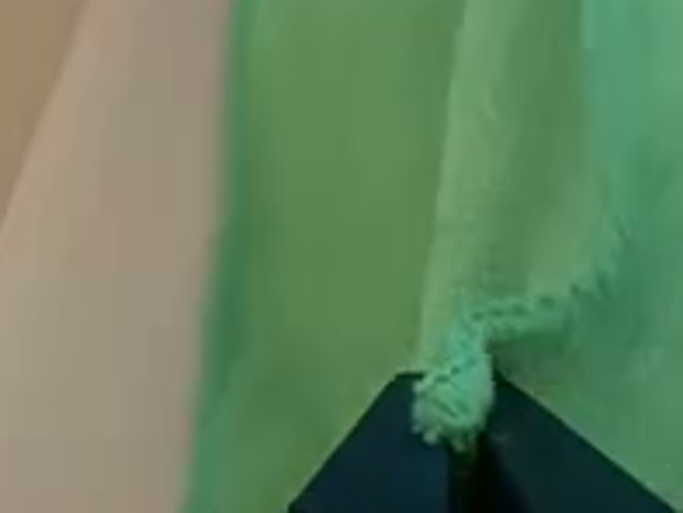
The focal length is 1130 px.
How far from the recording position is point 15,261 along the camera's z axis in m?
0.199

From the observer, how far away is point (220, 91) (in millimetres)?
206

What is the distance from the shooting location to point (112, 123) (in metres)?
0.208

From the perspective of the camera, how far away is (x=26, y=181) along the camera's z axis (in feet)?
0.675

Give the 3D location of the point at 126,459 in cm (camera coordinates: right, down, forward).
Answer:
(-3.5, 3.3, 18.2)

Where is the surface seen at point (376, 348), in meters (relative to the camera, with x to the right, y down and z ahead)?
(0.005, 0.014, 0.168)

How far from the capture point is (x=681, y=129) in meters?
0.170

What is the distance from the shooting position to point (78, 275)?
0.197 metres

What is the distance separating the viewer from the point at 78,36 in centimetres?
21.7

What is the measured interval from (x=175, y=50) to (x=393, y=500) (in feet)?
0.496

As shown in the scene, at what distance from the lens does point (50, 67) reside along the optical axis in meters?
0.215

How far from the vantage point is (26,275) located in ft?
0.650

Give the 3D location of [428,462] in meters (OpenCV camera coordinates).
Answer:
(0.006, 0.015, 0.082)
